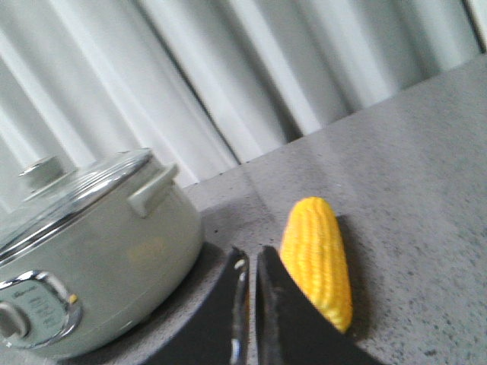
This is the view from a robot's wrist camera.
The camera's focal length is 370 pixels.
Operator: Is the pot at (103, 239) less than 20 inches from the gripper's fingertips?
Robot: Yes
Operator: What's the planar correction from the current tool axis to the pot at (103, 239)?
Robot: 5.3 inches to the left; 4.4 inches down
